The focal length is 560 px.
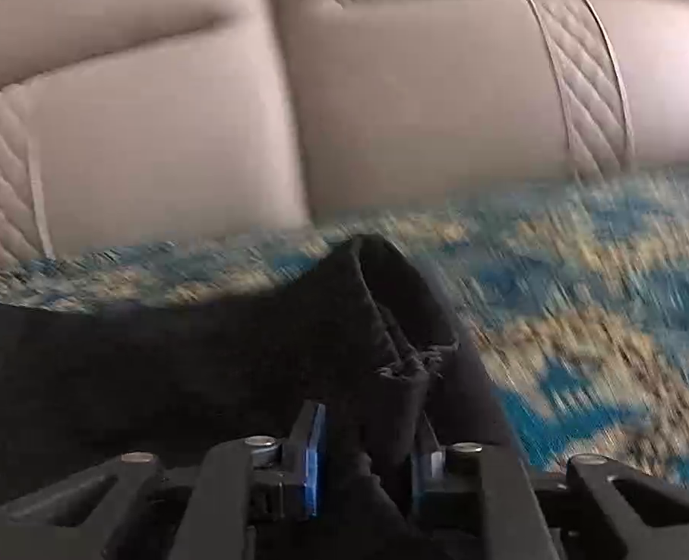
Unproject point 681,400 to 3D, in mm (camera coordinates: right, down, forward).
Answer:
(127, 46, 184)

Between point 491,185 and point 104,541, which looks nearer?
point 104,541

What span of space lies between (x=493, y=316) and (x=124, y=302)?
0.234m

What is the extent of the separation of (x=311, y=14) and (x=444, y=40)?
0.504ft

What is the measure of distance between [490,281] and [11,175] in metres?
0.508

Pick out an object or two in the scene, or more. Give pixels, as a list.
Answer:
- black pants (129,374)

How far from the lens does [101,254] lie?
0.547 metres

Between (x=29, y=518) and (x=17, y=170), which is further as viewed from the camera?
(x=17, y=170)

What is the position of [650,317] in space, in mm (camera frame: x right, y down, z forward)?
(140, 17, 233)

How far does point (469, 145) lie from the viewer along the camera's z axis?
1.884 ft

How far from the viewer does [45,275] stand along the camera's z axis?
1.732ft

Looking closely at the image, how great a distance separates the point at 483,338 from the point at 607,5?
56.5cm

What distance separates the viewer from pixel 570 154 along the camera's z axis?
1.902 feet

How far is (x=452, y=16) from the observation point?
1.896 feet

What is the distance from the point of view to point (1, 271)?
53.8 cm

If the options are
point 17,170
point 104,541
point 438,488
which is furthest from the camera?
point 17,170

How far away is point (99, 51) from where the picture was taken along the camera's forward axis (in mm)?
574

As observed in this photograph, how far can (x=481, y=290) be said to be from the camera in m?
0.284
